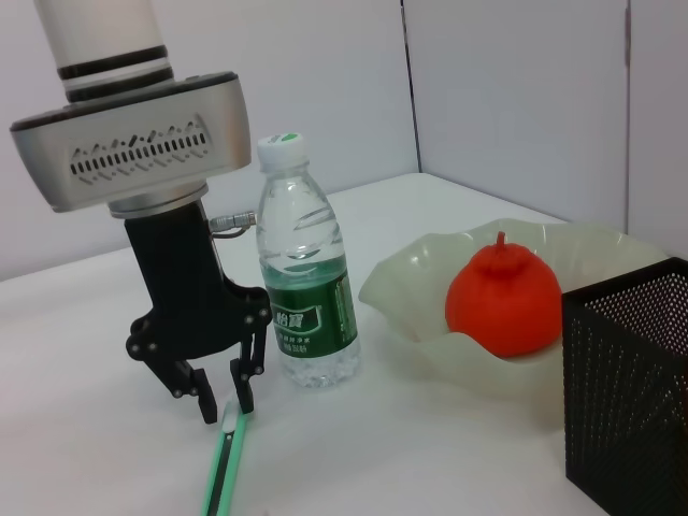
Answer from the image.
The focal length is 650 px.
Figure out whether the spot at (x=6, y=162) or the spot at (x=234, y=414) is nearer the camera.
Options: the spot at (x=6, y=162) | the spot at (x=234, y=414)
the spot at (x=234, y=414)
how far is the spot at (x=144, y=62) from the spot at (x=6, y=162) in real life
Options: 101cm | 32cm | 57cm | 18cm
57cm
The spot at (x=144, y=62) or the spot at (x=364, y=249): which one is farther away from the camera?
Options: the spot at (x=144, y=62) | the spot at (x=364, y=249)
the spot at (x=364, y=249)
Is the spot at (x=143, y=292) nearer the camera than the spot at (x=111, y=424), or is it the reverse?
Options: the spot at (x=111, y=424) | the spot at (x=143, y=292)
the spot at (x=111, y=424)
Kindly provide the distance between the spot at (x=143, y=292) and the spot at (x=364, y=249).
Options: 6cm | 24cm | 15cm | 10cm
24cm
